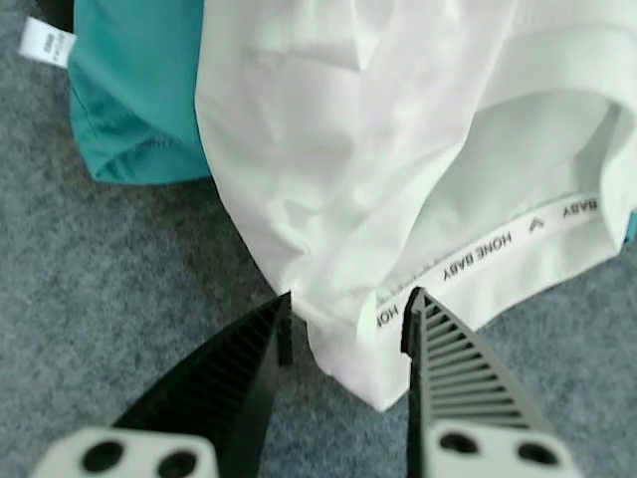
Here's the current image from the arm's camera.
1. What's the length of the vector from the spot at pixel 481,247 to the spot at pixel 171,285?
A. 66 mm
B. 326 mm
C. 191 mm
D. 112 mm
D
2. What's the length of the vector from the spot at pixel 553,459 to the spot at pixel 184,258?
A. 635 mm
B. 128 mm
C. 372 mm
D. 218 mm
B
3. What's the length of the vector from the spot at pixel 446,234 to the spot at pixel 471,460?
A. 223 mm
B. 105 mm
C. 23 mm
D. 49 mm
B
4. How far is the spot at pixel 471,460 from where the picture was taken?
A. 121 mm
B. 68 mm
B
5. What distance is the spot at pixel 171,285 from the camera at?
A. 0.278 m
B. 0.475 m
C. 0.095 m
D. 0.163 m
D
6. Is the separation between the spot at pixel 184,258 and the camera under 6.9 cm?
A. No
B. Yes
A
